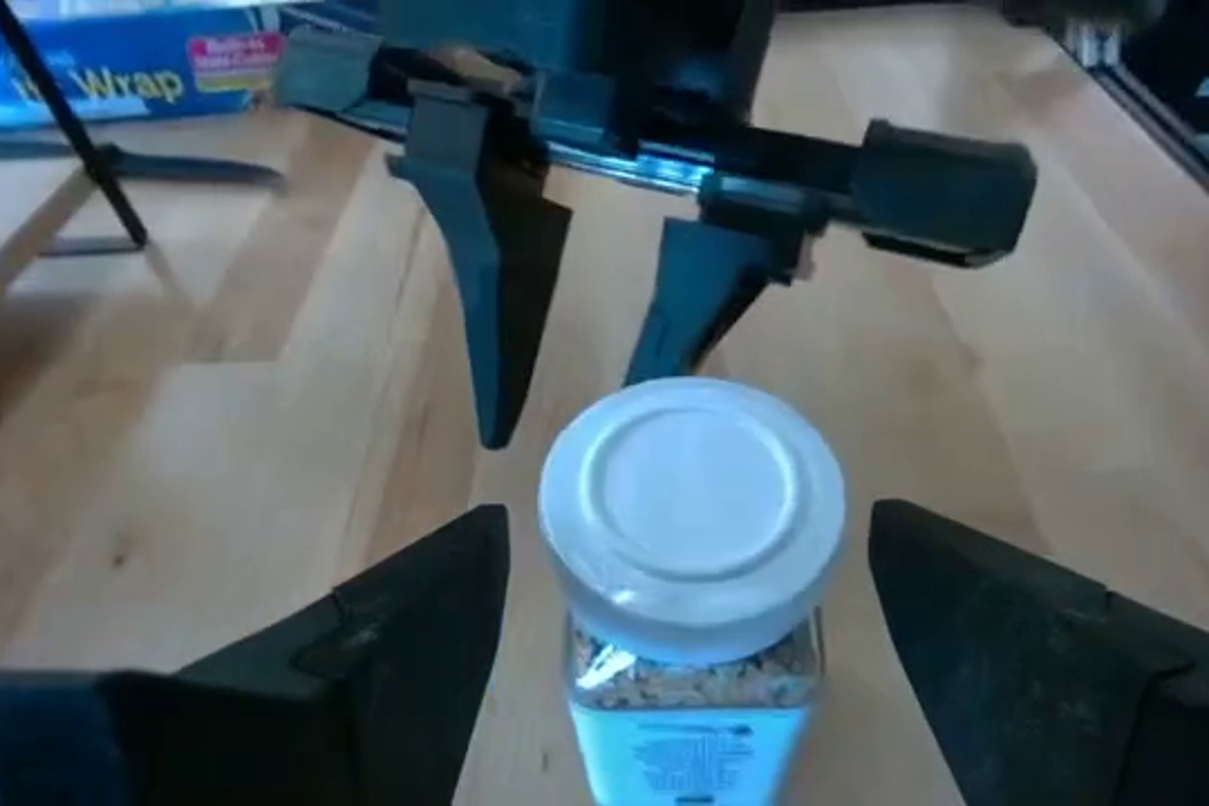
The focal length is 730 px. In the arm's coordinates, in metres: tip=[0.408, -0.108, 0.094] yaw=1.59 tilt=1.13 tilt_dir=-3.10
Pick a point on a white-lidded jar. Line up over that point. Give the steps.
White-lidded jar: pixel (692, 482)
Spot straight below the gripper: (682, 536)
Offset right in the picture ≈ 0.002 m
Offset up in the picture ≈ 0.000 m
Picture right, in the arm's axes = (cos(yaw), sin(yaw)) = (cos(1.59), sin(1.59)) = (-0.019, 1.000)
Picture up, in the arm's axes = (-sin(yaw), cos(yaw)) = (-1.000, -0.019)
Move = offset right * picture right + offset up * picture up = 0.002 * (-0.019, 1.000) + 0.000 * (-1.000, -0.019) = (0.000, 0.002) m
Goal = tip + move = (0.408, -0.108) + (0.000, 0.002) = (0.408, -0.106) m
Length of the move = sqrt(0.000^2 + 0.002^2) = 0.002 m
Lined up before moving (within 0.02 m)? 0.002 < 0.02, so yes
